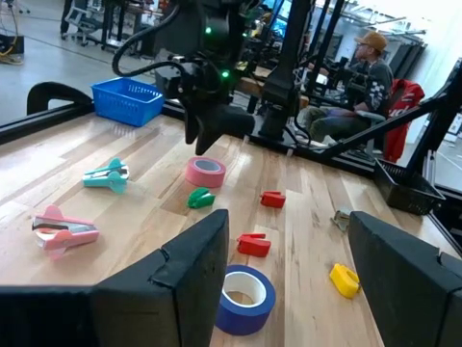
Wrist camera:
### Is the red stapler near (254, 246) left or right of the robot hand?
It's left for the red stapler near (254, 246).

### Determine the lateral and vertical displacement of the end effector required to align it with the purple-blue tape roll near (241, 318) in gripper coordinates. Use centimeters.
It's 3.1 cm left and 15.5 cm down in the gripper's frame.

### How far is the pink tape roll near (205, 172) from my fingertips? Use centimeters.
It's 40.3 cm.

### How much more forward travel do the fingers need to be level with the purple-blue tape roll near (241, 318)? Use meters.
About 0.118 m along the axis.

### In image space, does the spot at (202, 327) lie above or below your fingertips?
In the picture, the spot at (202, 327) is below the fingertips.

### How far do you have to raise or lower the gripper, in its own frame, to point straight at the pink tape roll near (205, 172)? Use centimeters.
The gripper's vertical error to the pink tape roll near (205, 172), expressed in its own frame, is 10.8 cm down.

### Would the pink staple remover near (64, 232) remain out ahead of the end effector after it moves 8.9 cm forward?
yes

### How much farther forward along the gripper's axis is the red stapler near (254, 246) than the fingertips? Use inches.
About 9.3 in, forward only.

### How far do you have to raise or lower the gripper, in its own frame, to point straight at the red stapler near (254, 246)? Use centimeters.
The TCP, moving up or down in the gripper's frame to center on the red stapler near (254, 246), needs to go 15.7 cm down.

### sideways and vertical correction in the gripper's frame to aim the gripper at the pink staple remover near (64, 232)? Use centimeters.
The alignment correction needed for the pink staple remover near (64, 232) in the end effector's frame is 20.7 cm left and 10.0 cm down.

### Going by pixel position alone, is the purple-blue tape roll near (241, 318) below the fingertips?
Yes.

